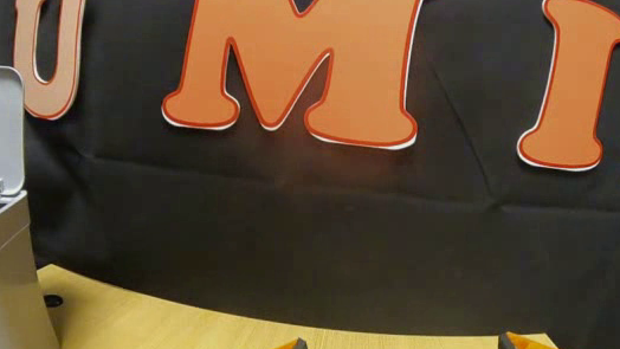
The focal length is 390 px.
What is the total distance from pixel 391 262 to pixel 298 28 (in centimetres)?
40.5

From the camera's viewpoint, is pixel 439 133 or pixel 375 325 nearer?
pixel 439 133

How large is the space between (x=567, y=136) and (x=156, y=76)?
2.008 feet

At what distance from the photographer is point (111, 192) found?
592mm

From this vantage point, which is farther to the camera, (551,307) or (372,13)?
(551,307)

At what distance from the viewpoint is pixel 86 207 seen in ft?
2.011

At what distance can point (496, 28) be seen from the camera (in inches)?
16.87

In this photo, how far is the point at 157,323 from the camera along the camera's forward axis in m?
0.593

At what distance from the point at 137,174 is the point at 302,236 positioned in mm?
289

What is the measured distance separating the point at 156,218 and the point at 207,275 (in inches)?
5.47

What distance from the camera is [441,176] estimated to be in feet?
1.629

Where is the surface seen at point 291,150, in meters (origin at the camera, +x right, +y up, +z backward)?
(-0.026, 0.036, -0.518)

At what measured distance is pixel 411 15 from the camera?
1.435 ft

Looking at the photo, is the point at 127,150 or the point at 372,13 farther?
the point at 127,150

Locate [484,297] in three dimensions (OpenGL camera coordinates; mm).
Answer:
(284, -238, -553)

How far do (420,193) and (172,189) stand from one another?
1.238ft

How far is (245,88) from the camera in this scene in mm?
498

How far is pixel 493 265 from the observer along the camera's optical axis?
530mm

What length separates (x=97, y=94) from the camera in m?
0.543

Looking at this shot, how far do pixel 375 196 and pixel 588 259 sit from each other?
0.395 meters

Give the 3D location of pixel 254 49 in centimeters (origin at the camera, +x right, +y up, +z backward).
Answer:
(-7.9, 18.8, -48.0)
